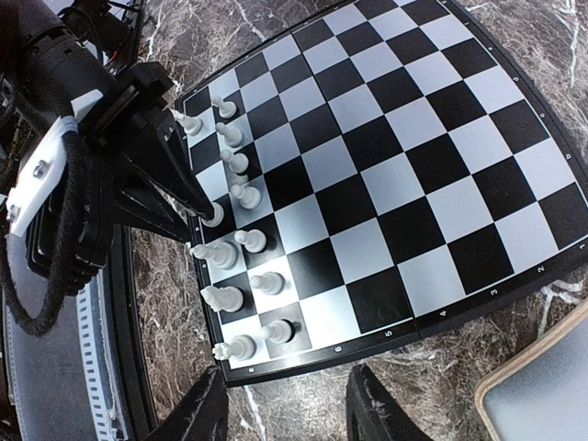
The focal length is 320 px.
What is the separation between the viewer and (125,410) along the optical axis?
0.259 metres

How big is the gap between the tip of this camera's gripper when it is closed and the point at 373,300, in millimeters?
96

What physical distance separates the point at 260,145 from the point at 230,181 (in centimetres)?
3.6

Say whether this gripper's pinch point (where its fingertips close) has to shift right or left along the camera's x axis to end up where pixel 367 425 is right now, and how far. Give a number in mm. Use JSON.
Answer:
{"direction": "right", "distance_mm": 22}

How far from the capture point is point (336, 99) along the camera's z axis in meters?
0.216

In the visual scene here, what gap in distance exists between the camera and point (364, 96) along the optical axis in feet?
0.678

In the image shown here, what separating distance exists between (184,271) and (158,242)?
0.048m

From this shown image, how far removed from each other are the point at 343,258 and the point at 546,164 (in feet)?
0.465

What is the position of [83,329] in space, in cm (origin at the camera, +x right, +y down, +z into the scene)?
(-24.7, 13.2, 31.4)

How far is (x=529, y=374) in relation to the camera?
132mm

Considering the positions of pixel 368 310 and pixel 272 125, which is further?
pixel 272 125

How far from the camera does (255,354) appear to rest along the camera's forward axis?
19.8 cm

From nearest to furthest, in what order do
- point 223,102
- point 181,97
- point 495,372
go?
point 495,372, point 223,102, point 181,97

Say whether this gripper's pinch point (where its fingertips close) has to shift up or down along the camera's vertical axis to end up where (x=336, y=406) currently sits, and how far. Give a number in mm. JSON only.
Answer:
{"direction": "down", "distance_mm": 70}

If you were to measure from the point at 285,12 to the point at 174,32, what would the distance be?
7.65 inches

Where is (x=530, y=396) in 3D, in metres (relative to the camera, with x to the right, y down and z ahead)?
(0.147, 0.105, 0.128)

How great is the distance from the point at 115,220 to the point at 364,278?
0.151m

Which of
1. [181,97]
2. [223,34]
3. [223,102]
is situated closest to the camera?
[223,102]

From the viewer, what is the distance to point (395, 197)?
0.182 metres

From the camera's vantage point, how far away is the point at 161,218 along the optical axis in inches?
7.50

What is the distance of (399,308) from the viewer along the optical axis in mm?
167

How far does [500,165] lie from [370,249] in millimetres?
96

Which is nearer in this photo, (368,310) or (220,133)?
(368,310)

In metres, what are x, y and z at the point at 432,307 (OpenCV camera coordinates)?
(0.082, 0.048, 0.158)

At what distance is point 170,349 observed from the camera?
9.89 inches

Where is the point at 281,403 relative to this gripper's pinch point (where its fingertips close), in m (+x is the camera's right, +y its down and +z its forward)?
(-0.003, 0.077, 0.104)

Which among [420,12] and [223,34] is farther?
[223,34]
